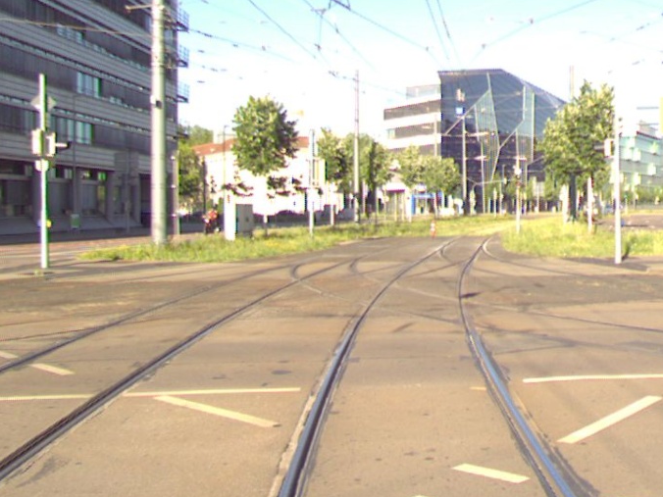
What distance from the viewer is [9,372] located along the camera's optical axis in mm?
10570

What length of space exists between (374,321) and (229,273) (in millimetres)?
13930

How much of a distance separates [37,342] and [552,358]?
6559mm

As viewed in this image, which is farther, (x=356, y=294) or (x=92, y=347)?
(x=356, y=294)

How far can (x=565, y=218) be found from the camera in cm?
6117

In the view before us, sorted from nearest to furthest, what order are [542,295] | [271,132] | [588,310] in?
[588,310] < [542,295] < [271,132]

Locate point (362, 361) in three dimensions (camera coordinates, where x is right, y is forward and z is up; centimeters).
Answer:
(36, 1061, -117)

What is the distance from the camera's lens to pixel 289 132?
4157cm

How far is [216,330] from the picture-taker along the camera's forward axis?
13784mm

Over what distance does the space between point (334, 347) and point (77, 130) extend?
59024 mm

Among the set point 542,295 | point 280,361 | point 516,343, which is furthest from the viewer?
point 542,295

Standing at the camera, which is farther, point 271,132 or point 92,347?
point 271,132

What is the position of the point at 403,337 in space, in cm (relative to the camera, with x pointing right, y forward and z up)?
(94, 1243, -109)

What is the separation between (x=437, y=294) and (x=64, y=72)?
51.0 m

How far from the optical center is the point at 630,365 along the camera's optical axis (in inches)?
382

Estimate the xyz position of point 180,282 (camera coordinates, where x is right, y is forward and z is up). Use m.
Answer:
(-3.51, 24.58, -0.78)

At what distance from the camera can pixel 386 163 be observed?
64.0 m

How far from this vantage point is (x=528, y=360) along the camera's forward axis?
10.3 m

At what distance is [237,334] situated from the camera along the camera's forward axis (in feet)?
42.8

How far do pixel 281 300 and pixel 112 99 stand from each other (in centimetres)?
5774

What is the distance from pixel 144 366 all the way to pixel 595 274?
1583 cm

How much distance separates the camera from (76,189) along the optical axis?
69136 millimetres

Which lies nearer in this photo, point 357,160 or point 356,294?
point 356,294
